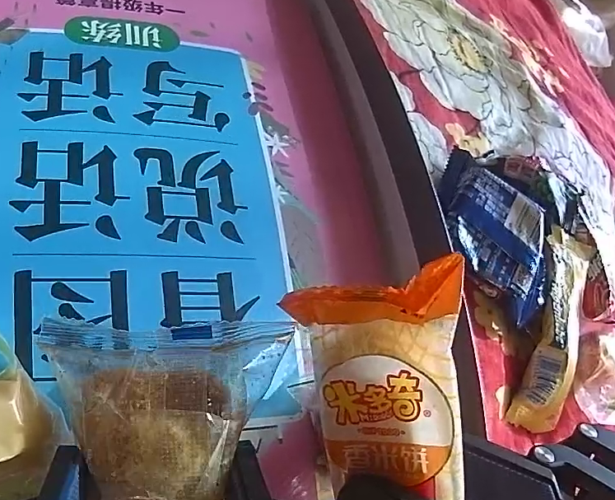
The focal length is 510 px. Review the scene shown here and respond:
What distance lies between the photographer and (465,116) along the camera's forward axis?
1.000 ft

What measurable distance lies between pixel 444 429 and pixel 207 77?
17.0 centimetres

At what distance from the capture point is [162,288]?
0.16 meters

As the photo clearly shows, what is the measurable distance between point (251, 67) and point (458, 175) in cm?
11.6

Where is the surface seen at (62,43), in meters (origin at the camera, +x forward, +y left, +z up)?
(0.185, 0.096, 0.092)

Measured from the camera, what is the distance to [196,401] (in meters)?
0.11

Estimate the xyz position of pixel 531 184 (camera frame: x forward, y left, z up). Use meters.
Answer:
(0.264, -0.127, 0.040)

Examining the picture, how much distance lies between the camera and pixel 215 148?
19.7 cm

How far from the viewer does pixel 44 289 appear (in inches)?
5.59

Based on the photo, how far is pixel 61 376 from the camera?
0.341ft

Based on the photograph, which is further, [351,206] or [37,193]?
[351,206]

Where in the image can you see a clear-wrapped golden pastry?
(159, 426)

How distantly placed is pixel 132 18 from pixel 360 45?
0.11 m

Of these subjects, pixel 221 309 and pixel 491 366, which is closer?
pixel 221 309

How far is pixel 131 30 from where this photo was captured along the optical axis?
20.5 cm

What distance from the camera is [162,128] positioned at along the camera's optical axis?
189 mm

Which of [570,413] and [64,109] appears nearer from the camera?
[64,109]

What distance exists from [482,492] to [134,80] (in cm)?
19.4
